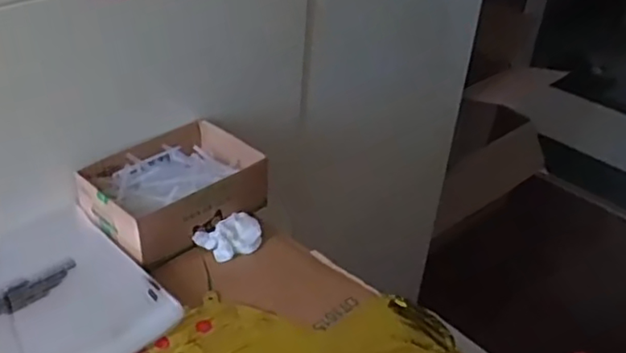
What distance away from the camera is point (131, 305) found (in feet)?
1.935

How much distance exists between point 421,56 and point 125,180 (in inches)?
31.08

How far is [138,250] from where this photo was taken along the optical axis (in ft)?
2.048

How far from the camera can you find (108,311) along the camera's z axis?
58.4 centimetres

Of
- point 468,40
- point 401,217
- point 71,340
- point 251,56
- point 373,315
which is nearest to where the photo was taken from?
point 71,340

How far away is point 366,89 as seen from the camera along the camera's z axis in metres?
1.394

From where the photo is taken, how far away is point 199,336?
576mm

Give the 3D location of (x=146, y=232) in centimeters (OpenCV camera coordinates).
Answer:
(-16.9, 5.6, 62.0)

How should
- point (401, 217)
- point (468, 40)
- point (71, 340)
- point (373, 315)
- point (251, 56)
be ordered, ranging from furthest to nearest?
point (401, 217), point (468, 40), point (251, 56), point (373, 315), point (71, 340)

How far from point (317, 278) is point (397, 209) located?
0.806 meters

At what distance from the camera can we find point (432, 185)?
138.5 centimetres

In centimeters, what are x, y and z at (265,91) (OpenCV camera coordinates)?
(-7.0, -12.3, 89.1)

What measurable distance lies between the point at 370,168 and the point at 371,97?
166mm

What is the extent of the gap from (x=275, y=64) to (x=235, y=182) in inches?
9.61

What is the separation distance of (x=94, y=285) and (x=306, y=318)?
0.692 ft

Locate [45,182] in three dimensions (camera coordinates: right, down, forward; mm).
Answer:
(-304, 7, 685)

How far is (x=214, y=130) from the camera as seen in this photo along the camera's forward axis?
768 millimetres

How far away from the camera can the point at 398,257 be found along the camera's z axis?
4.792 feet

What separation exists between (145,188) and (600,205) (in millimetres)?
1906

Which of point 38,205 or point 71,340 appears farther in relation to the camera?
point 38,205

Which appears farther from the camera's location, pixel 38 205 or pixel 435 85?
pixel 435 85

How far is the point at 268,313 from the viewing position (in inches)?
23.89

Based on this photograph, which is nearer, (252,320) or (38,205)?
(252,320)
